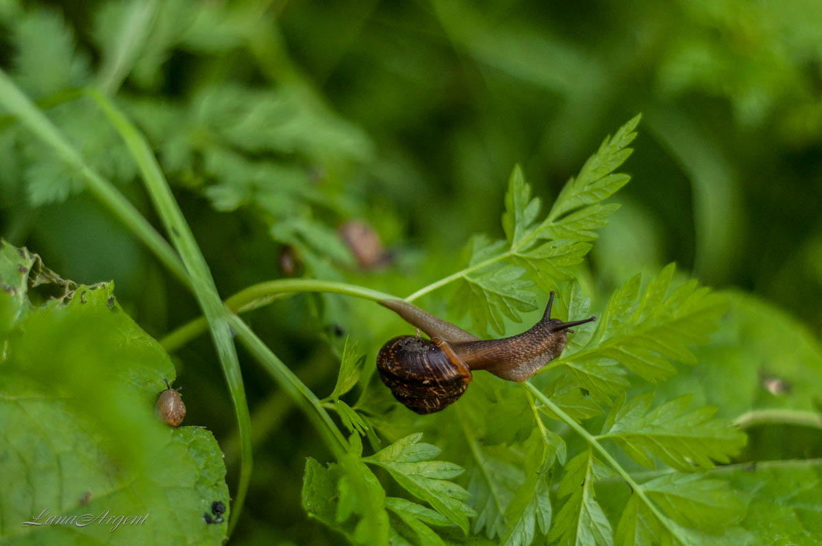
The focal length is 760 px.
The blade of grass at (198, 283) sits 6.6 inches from the camera.
The camera depth at the curved plant stem at (267, 296) is 6.7 inches.
Judging by eye, pixel (221, 114) is 8.9 inches from the camera.
Pixel (214, 168) sits 8.3 inches from the camera.
